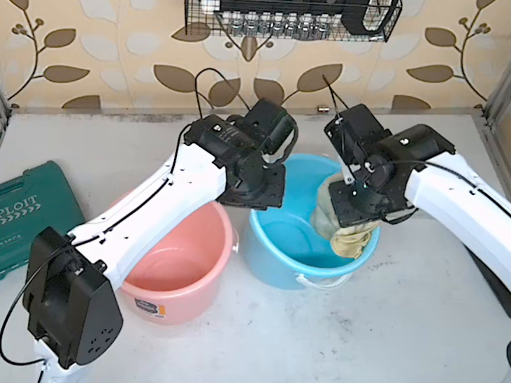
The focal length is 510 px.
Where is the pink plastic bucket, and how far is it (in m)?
(177, 284), 0.762 m
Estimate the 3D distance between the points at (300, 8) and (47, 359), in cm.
65.9
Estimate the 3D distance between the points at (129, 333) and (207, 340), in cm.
13.6
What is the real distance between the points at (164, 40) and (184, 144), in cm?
57.2
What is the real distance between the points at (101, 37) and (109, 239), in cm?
70.1
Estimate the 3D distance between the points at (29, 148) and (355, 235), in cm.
78.2
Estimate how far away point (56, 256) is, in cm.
49.2
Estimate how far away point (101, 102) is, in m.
1.256
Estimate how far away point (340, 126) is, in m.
0.686
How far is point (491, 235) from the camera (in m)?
0.507
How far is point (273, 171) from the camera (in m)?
0.761
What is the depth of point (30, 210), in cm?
99.2
